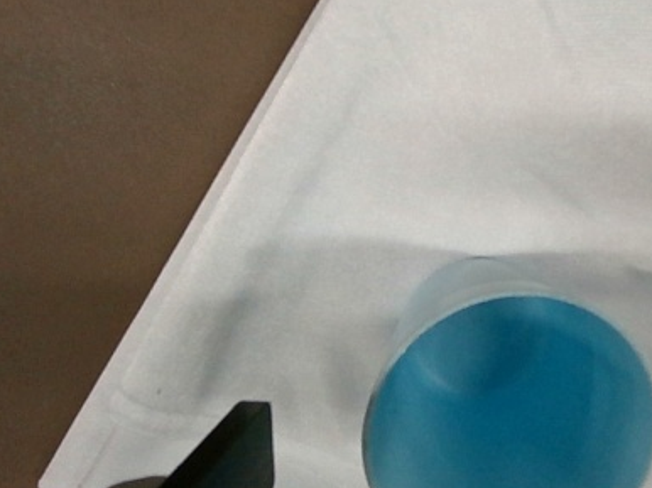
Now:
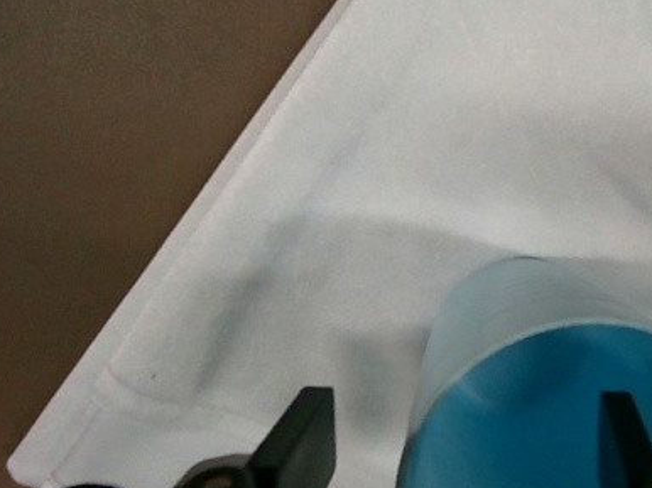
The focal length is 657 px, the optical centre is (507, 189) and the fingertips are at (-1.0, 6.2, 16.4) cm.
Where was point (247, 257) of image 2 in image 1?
[231, 280]
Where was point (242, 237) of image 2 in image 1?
[225, 263]
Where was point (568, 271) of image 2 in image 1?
[514, 266]
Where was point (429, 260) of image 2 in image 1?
[392, 269]
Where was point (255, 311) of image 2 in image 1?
[243, 328]
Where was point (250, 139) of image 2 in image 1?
[225, 178]
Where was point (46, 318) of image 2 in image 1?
[63, 350]
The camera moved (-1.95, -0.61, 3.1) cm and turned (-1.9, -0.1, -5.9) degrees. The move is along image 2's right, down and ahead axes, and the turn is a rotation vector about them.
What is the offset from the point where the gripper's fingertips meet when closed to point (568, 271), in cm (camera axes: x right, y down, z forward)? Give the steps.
Same point in image 1: (514, 266)
Lens distortion: small
Without the rotation = (514, 266) rotated by (1.9, 0.1, 5.9) degrees = (508, 244)
Parallax in x = 508 - 568 = -60 px
Pixels from centre = 508 - 507 = 1 px
Depth = (focal length × move right - pixels from centre × move ahead) / parallax = (657 × (-1.95) - 1 × 3.1) / (-60) = (-1281.15 - 3.1) / (-60) = -1284.25 / (-60) = 21.4 cm
Right of the camera = (x - centre x) × depth / focal length = (568 - 507) × 21.4 / 657 = 2.0 cm
Down from the camera = (y - centre y) × depth / focal length = (271 - 189) × 21.4 / 657 = 2.7 cm
Offset = (right, down, depth) - fingertips = (2.0, 2.7, 21.4) - (-1.0, 6.2, 16.4) = (3.0, -3.5, 5.0) cm
Would the fingertips close on that exact spot? no
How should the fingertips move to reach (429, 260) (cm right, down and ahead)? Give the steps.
Same point in image 1: (392, 269)
Lens distortion: small
Without the rotation = (392, 269) rotated by (1.9, 0.1, 5.9) degrees = (387, 235)
Parallax in x = 387 - 429 = -42 px
Pixels from centre = 387 - 507 = -120 px
Depth = (focal length × move right - pixels from centre × move ahead) / parallax = (657 × (-1.95) - (-120) × 3.1) / (-42) = (-1281.15 - (-372)) / (-42) = -909.15 / (-42) = 21.6 cm
Right of the camera = (x - centre x) × depth / focal length = (429 - 507) × 21.6 / 657 = -2.6 cm
Down from the camera = (y - centre y) × depth / focal length = (260 - 189) × 21.6 / 657 = 2.3 cm
Offset = (right, down, depth) - fingertips = (-2.6, 2.3, 21.6) - (-1.0, 6.2, 16.4) = (-1.6, -3.9, 5.2) cm
Would the fingertips close on that exact spot? no
